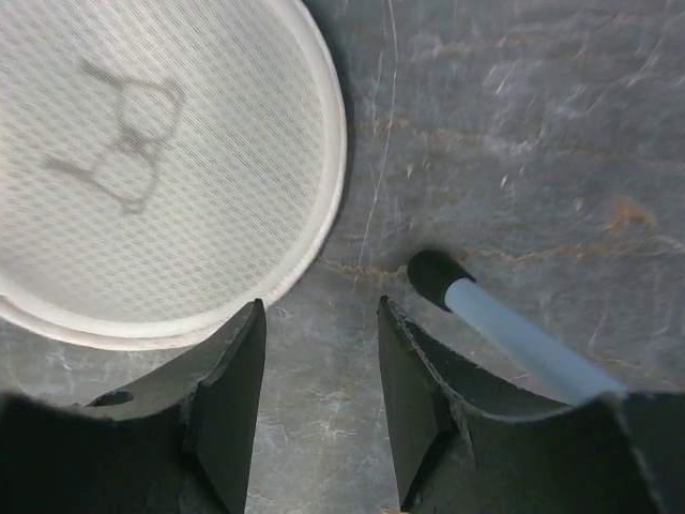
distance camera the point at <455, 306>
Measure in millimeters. Approximately 172 millimeters.
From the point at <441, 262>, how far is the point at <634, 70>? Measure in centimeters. Approximately 11.0 centimeters.
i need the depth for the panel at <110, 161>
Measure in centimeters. Approximately 18.3 centimeters.
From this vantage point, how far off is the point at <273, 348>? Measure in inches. Approximately 8.2 inches.
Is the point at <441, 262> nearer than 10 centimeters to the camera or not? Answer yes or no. No.
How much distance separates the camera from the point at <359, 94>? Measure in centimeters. Approximately 19.1 centimeters.
